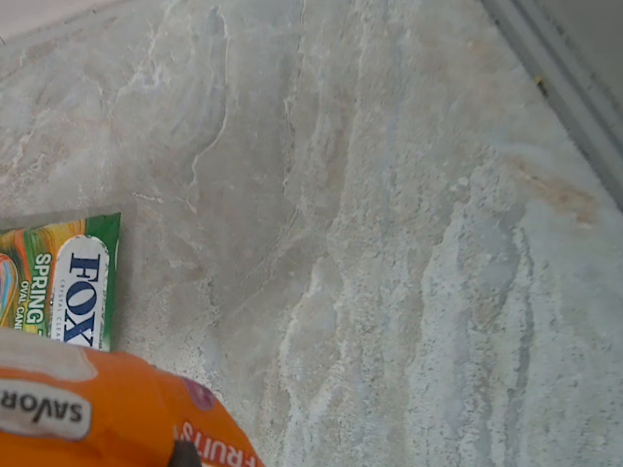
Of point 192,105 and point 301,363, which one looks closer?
point 301,363

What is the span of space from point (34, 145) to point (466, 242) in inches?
12.91

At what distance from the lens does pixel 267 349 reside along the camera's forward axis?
0.936 feet

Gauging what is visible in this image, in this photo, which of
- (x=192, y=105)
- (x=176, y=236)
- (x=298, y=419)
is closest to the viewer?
(x=298, y=419)

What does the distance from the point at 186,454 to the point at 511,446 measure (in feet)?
0.777

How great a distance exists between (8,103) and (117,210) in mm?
161

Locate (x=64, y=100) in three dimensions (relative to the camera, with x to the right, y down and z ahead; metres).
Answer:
(-0.213, -0.109, 0.347)

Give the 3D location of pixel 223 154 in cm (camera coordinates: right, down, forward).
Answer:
(-6.7, -5.5, 33.4)

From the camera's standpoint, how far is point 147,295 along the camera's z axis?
0.292 m

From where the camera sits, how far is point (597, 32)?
1.350ft

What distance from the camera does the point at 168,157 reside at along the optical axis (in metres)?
0.331

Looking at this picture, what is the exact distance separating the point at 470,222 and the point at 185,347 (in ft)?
0.633

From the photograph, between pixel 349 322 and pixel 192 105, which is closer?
pixel 349 322

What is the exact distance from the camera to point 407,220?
322mm

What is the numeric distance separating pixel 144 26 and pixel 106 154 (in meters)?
0.130

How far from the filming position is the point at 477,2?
1.290ft

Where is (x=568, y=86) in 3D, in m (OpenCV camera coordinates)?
(0.169, -0.098, 0.388)

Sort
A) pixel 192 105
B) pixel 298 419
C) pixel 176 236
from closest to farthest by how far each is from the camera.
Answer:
pixel 298 419 < pixel 176 236 < pixel 192 105

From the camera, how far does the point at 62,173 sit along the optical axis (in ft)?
1.053

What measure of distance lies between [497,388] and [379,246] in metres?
0.091

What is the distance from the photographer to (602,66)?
0.415 m

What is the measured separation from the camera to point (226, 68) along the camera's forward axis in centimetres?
36.4

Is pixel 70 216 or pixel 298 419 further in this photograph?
pixel 70 216
